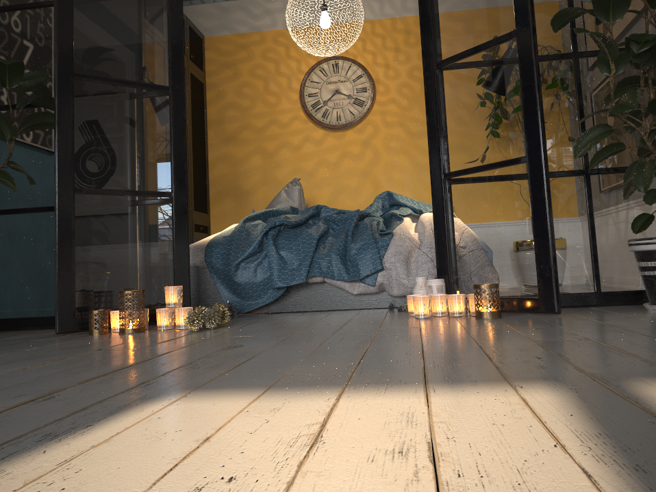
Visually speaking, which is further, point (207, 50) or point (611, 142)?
point (207, 50)

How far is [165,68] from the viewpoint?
311 centimetres

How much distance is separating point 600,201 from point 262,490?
263 centimetres

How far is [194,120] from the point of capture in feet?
18.3

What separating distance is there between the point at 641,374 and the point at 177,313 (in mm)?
2008

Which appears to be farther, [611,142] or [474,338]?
[611,142]

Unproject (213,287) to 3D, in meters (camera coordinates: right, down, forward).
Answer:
(-0.68, 0.25, 3.63)

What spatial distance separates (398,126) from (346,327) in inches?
140

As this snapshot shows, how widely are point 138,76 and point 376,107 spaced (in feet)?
10.1

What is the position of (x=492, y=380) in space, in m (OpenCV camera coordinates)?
(0.32, 0.26, 1.20)

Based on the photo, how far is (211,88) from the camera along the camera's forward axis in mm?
5939

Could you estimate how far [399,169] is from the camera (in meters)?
5.65

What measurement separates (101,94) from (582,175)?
2.35 m

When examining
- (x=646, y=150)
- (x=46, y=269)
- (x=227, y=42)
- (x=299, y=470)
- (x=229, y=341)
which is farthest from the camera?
(x=227, y=42)

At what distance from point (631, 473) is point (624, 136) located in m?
2.58

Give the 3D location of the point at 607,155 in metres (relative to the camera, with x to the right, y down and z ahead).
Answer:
(1.20, -0.39, 2.56)

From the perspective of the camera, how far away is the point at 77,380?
145 centimetres

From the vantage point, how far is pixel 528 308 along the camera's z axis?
2554 millimetres

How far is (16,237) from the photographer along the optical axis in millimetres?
3275

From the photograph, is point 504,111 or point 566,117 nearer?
point 504,111

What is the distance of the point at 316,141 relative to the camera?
5.77m

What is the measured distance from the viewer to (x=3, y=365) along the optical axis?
179 centimetres

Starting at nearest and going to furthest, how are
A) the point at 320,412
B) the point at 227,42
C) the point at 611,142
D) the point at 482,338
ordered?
the point at 320,412 < the point at 482,338 < the point at 611,142 < the point at 227,42
